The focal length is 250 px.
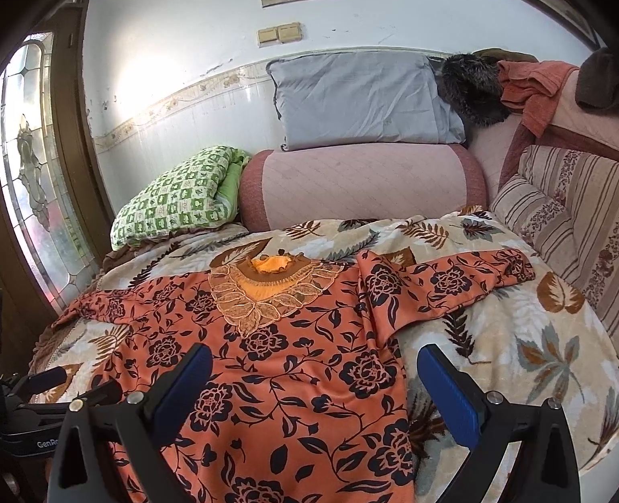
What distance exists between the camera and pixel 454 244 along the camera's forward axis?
1.599 ft

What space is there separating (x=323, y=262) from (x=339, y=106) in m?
0.556

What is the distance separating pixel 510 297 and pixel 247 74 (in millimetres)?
1097

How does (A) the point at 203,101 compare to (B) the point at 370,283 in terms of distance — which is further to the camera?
(A) the point at 203,101

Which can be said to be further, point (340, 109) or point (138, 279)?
point (340, 109)

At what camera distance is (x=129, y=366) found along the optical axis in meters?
0.304

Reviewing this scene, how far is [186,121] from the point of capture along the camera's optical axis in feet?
2.910

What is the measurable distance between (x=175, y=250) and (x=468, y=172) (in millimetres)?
937

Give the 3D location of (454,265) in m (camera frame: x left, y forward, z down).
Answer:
(-0.263, 0.396, 0.021)

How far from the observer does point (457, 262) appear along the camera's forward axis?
1.326 feet

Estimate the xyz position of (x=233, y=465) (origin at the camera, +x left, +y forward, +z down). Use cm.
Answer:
(8.2, 17.8, 22.0)

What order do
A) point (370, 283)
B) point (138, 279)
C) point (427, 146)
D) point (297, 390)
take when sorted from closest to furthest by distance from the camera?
point (297, 390)
point (370, 283)
point (138, 279)
point (427, 146)

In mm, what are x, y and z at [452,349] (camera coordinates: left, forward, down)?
(-190, 271, 126)

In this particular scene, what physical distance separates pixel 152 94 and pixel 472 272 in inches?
53.79

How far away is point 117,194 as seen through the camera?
1046 mm

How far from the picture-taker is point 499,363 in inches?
8.78

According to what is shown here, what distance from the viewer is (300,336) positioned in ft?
1.150

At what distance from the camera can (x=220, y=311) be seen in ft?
1.377

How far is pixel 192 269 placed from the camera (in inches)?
22.48

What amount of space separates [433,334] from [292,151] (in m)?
0.716

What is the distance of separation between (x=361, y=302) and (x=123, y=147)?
4.412 ft

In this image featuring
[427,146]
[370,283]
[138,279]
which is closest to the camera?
[370,283]
